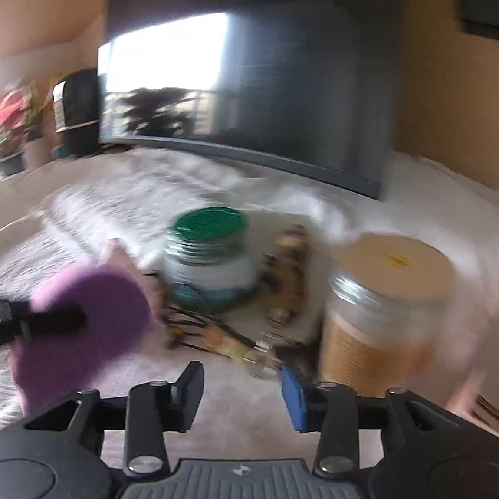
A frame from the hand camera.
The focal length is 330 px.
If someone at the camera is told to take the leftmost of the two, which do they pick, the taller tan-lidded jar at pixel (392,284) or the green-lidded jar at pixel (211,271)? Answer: The green-lidded jar
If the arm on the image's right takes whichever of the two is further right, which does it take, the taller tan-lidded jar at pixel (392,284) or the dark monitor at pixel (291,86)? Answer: The taller tan-lidded jar
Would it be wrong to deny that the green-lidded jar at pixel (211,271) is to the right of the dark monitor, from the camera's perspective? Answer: No
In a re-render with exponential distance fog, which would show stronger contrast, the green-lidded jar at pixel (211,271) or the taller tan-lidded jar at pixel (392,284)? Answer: The taller tan-lidded jar
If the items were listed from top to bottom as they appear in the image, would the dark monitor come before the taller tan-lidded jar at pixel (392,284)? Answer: Yes
